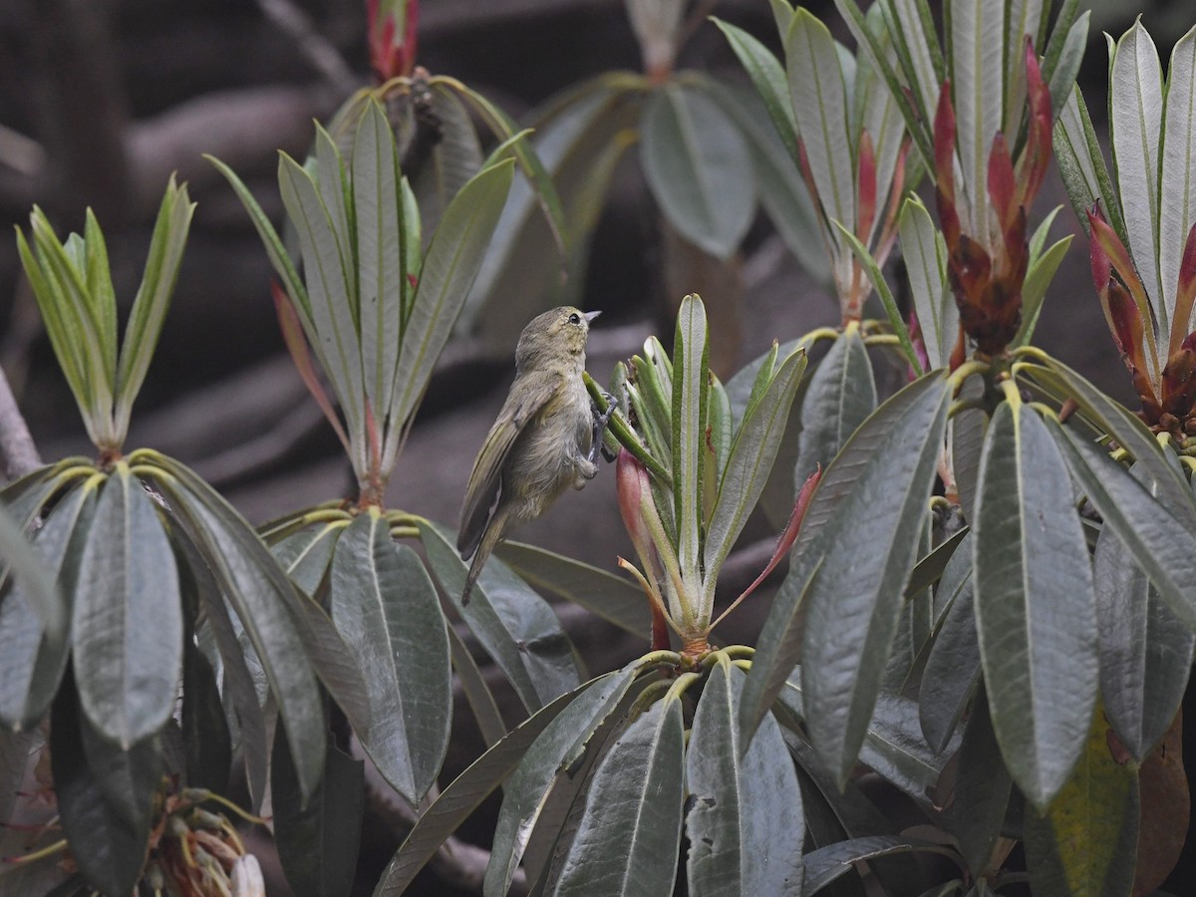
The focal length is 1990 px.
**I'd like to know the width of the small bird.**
Probably around 1.4 inches.

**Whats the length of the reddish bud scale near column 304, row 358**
2.3 inches, roughly.

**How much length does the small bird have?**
Maybe 4.1 inches.

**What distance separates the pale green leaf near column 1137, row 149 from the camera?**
20.6 inches from the camera.

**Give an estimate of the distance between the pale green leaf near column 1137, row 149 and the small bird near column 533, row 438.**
About 8.8 inches.

